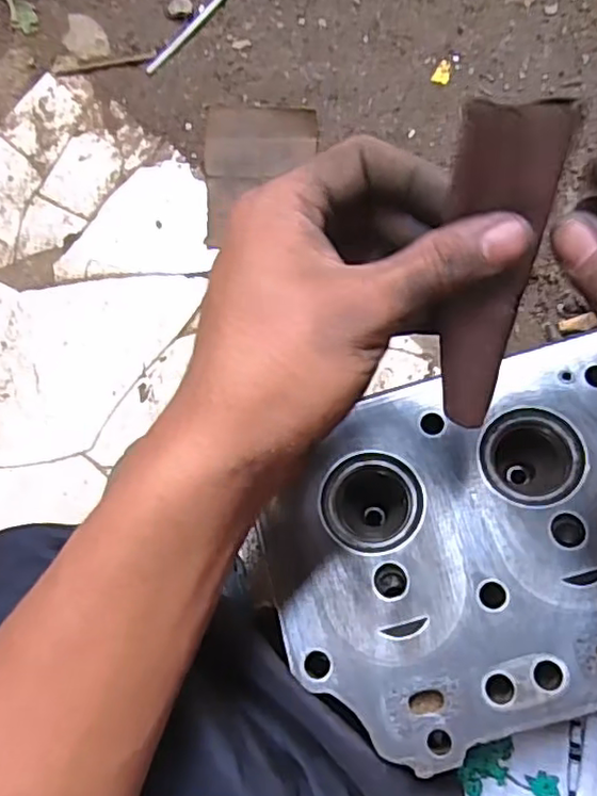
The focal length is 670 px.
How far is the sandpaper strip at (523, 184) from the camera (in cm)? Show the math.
Edge pixels: (560, 97), (452, 422)
Real size: about 12.2 cm
Size in the image = sqrt((560 - 452)^2 + (422 - 97)^2) = 342 px
Distance = focal length * real size / size in the image = 670 * 12.2 / 342 = 23.9 cm
